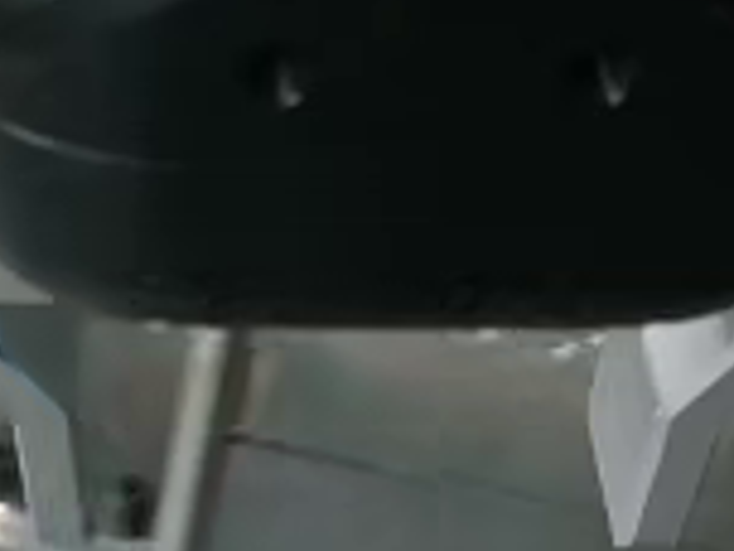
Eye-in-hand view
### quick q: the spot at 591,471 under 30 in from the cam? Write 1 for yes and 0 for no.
1

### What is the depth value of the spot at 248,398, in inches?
Looks like 13.8 in.

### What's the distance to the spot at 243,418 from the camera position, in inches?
13.5 in, roughly.

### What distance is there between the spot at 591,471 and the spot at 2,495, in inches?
Looks like 5.6 in.

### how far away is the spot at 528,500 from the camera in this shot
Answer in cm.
It's roughly 34.0 cm from the lens.

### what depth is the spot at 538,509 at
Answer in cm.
Approximately 33.8 cm.

